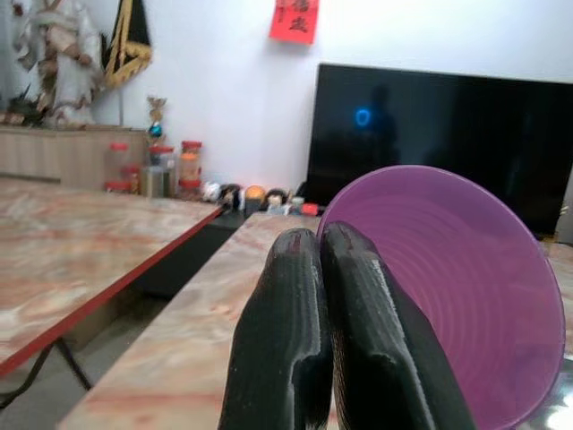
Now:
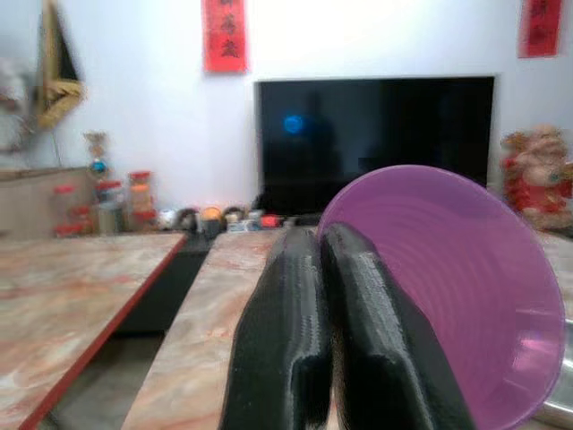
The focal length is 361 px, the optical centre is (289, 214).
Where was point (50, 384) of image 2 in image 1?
[46, 326]
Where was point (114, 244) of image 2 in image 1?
[150, 205]
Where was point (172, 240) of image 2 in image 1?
[206, 211]
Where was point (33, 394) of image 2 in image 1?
[26, 333]
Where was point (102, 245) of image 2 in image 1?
[139, 204]
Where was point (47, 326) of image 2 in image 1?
[62, 270]
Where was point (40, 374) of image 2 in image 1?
[40, 314]
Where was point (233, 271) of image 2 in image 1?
[256, 250]
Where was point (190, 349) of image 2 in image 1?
[188, 321]
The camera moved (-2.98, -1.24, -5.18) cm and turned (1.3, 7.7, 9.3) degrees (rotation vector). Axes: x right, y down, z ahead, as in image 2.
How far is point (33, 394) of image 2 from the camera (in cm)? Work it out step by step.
In image 1: (26, 333)
Lens distortion: small
Corrected for the turn = (26, 333) rotated by (-1.3, -7.7, -9.3) degrees = (-32, 407)
Shift in x = -32 - 33 = -65 px
Pixels from centre = -32 - 289 = -321 px
Depth = (focal length · move right - pixels from centre · move ahead) / shift = (361 · (-2.98) - (-321) · (-5.18)) / (-65) = (-1075.78 - 1662.78) / (-65) = -2738.56 / (-65) = 42.1 cm
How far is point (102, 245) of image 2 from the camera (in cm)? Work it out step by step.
In image 1: (139, 204)
Lens distortion: small
Corrected for the turn = (139, 204) rotated by (-1.3, -7.7, -9.3) degrees = (80, 242)
Shift in x = 80 - 102 = -22 px
Pixels from centre = 80 - 289 = -209 px
Depth = (focal length · move right - pixels from centre · move ahead) / shift = (361 · (-2.98) - (-209) · (-5.18)) / (-22) = (-1075.78 - 1082.62) / (-22) = -2158.4 / (-22) = 98.1 cm
